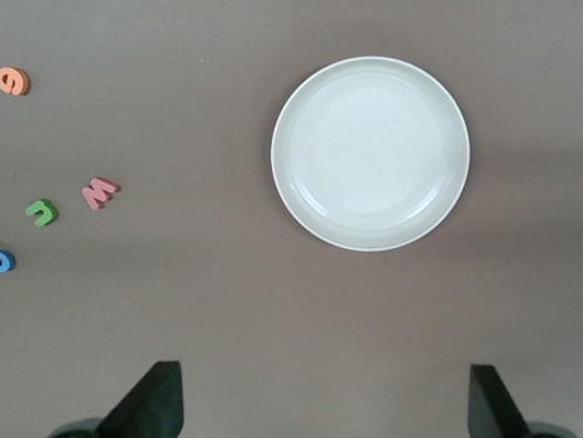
The real width of the beige plate at <369, 152> is roughly 7.8 in.
